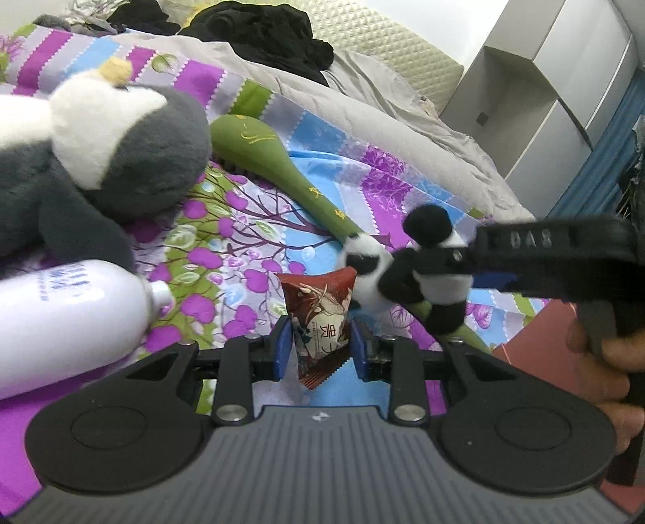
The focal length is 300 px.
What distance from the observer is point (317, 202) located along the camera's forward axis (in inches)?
12.78

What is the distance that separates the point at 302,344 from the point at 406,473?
0.104m

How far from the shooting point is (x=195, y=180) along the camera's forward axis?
0.225 metres

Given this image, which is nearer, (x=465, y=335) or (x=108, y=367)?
(x=108, y=367)

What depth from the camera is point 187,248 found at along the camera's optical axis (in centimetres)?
22.1

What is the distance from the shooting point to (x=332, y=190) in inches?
15.76

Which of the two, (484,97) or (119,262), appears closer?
(119,262)

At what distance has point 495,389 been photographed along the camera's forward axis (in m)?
0.061

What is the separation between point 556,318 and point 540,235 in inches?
7.05

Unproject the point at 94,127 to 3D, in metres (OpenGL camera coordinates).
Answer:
(-0.145, 0.081, -0.139)

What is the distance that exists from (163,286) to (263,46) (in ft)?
2.474

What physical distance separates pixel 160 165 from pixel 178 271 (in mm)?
77

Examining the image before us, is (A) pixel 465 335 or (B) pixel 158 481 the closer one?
(B) pixel 158 481

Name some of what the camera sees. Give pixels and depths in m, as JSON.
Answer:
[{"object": "little panda", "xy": [445, 290], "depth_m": 0.171}, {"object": "penguin toy", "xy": [100, 161], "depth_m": 0.144}, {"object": "bed sheet", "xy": [242, 258], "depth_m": 0.246}, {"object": "red snack bag", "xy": [318, 319], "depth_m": 0.142}]

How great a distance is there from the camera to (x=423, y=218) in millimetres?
197

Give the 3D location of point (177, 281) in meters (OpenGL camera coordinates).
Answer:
(-0.103, -0.019, -0.197)

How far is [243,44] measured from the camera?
644 mm

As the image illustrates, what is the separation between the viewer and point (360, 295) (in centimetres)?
20.7
